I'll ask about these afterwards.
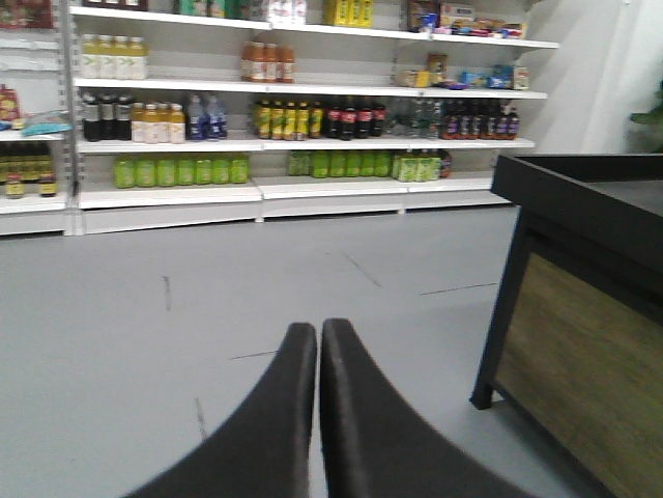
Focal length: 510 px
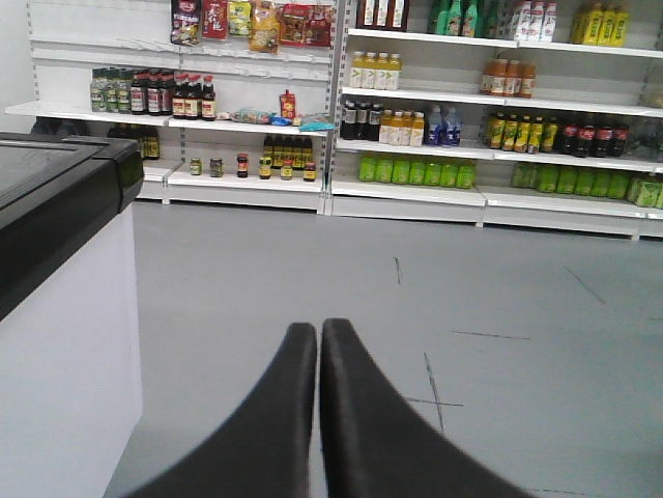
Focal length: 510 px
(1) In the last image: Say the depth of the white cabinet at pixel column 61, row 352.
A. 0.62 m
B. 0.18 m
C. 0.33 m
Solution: A.
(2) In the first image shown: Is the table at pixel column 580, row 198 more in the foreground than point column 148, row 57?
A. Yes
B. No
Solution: A.
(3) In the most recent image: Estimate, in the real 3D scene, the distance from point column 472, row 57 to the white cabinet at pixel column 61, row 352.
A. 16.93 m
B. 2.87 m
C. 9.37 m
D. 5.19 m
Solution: B.
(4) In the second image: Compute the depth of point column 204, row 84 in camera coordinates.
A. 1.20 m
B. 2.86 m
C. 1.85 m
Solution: B.
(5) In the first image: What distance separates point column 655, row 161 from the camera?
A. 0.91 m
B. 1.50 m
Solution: B.
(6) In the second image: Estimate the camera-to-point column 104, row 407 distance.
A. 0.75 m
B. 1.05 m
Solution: A.
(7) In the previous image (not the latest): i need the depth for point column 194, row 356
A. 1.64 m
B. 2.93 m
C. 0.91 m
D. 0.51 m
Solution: A.
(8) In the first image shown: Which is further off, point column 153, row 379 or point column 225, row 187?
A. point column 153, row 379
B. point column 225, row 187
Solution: B.
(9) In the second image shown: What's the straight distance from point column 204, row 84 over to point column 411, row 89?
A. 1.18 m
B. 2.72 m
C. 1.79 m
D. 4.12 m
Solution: A.
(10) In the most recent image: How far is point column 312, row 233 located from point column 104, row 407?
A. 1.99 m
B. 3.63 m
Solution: A.
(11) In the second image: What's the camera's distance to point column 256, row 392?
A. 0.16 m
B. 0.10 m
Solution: B.
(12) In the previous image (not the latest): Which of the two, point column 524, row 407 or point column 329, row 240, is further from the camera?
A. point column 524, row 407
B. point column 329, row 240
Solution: B.
